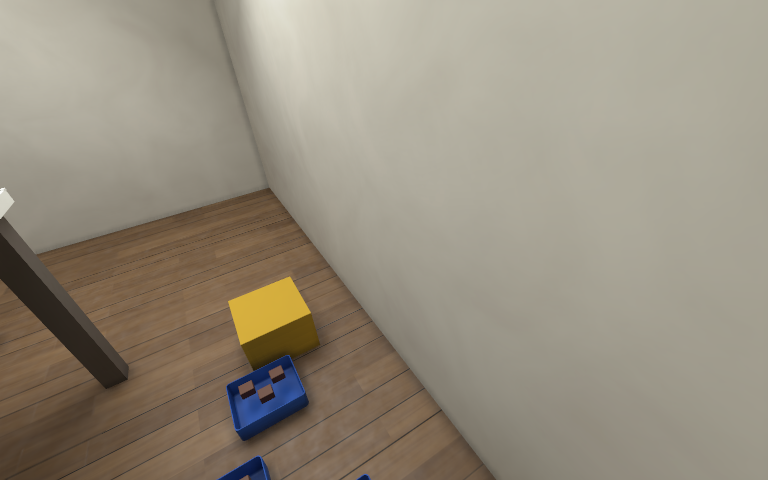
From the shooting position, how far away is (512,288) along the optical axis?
22.38 inches

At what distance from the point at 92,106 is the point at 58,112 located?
15.6 centimetres

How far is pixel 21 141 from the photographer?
1.78 metres

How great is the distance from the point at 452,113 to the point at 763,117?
360 mm

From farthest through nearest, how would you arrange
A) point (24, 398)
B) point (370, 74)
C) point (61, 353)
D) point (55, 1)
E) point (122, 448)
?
point (55, 1), point (61, 353), point (24, 398), point (122, 448), point (370, 74)

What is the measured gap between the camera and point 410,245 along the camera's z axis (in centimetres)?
84.4

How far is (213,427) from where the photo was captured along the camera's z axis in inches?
41.97

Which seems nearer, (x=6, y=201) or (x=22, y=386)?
(x=6, y=201)

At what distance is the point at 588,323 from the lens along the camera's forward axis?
45.9 centimetres

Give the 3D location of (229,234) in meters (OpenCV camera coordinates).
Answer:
(-0.953, -0.034, 2.052)

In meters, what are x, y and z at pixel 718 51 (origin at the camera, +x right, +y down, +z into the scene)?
(0.264, -0.149, 0.263)

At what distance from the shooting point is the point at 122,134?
1985 mm

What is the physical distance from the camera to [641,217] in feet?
1.16

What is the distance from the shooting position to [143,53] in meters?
1.87

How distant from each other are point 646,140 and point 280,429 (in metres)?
1.16

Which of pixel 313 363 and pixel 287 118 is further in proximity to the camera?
pixel 287 118

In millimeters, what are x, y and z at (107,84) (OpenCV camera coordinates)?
(-1540, -866, 1853)

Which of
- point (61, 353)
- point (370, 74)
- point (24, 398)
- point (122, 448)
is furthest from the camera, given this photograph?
point (61, 353)

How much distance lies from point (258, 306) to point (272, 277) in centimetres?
43.6

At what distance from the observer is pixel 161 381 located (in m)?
1.22

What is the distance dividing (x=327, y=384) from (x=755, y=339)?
42.93 inches

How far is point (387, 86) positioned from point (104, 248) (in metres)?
2.21

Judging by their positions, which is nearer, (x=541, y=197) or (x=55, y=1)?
(x=541, y=197)
